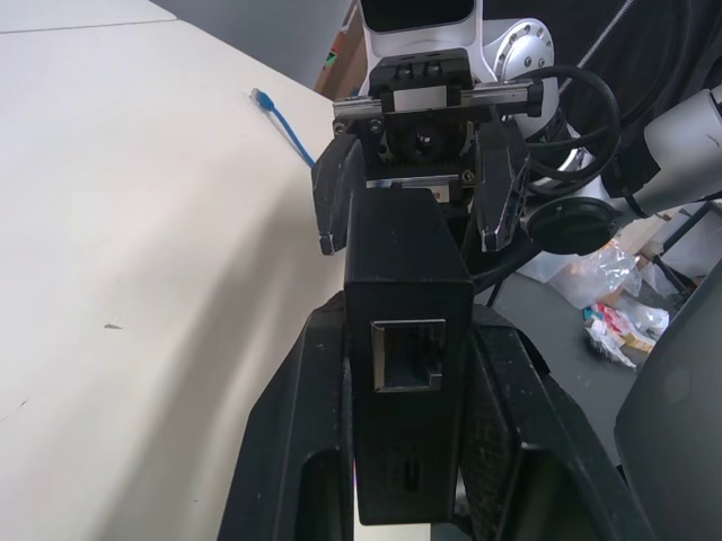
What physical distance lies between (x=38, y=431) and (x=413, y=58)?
0.653 feet

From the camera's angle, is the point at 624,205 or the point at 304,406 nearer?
the point at 304,406

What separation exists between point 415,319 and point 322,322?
18 mm

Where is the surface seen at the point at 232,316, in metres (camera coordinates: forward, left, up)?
(0.239, 0.068, -0.023)

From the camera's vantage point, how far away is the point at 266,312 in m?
0.254

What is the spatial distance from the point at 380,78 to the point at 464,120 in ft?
0.120

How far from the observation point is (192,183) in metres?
0.311

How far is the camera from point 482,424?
0.068m

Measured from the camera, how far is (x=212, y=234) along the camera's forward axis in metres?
0.281

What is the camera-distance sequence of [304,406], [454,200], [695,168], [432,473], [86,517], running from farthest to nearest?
[695,168], [454,200], [86,517], [432,473], [304,406]

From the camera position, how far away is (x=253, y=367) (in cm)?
22.2

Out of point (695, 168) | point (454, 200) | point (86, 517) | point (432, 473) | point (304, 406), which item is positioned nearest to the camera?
point (304, 406)

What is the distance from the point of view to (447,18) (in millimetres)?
179

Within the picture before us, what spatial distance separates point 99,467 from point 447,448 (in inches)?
5.38

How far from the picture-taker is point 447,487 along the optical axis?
3.31 inches

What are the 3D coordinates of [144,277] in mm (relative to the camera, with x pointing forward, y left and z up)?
(228, 111, -2)

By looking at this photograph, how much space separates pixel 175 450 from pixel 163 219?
5.80 inches

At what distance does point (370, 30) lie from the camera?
0.601ft

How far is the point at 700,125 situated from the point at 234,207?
315 millimetres

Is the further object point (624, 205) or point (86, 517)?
point (624, 205)

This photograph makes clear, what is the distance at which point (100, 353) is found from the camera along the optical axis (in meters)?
0.185

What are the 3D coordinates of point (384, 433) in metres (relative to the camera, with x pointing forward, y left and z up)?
(0.079, -0.004, -0.028)

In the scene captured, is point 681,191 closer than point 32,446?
No
